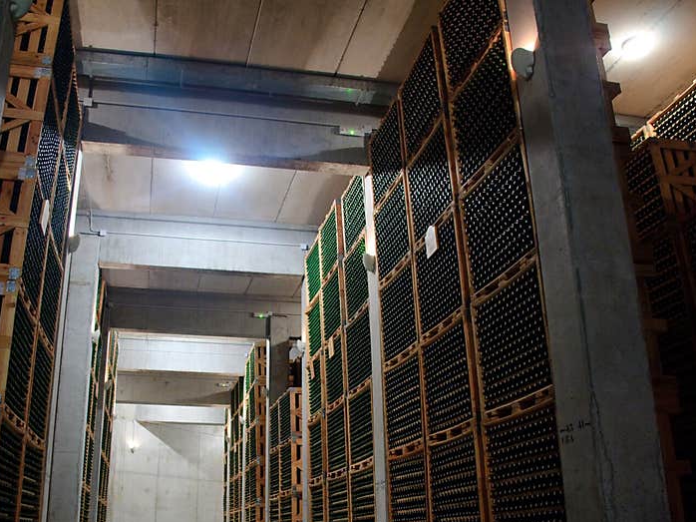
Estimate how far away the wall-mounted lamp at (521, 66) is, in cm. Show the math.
Edges: (523, 47), (523, 80)
True span ~ 29.0 cm
Apparent span = 80 - 47 = 33 px
Focal length ~ 650 px
Distance = focal length * true span / apparent span = 650 * 29.0 / 33 = 571.2 cm
